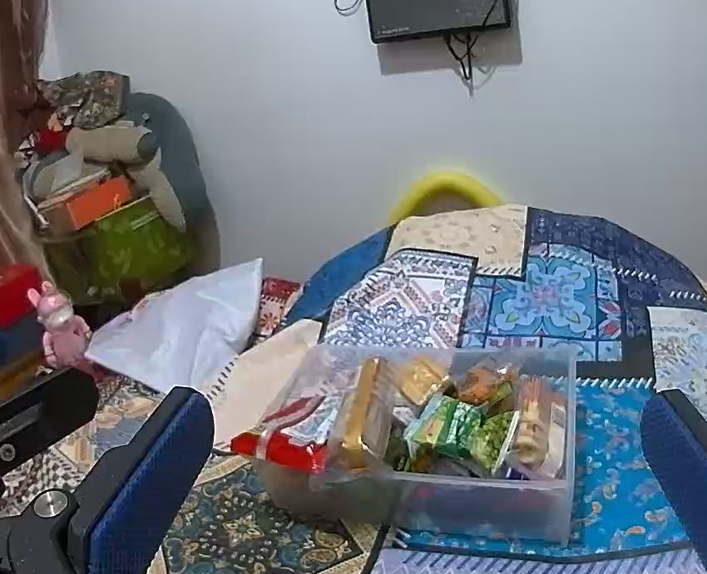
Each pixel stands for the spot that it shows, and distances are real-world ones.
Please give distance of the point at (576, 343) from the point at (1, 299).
Estimated: 120.7 cm.
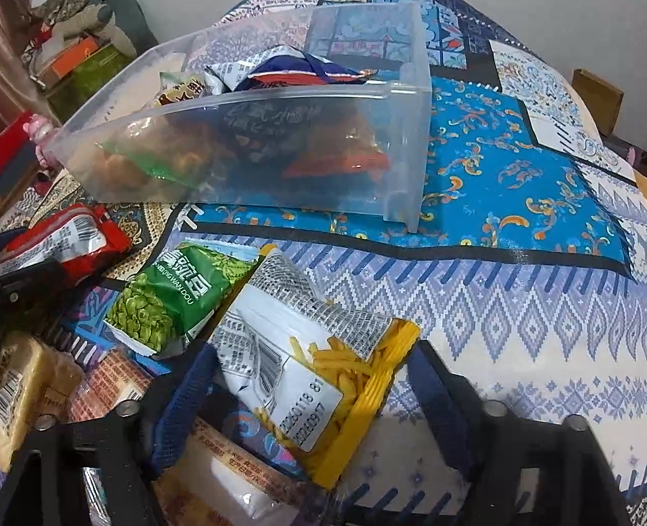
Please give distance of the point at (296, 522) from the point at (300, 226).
Estimated: 13.0 cm.
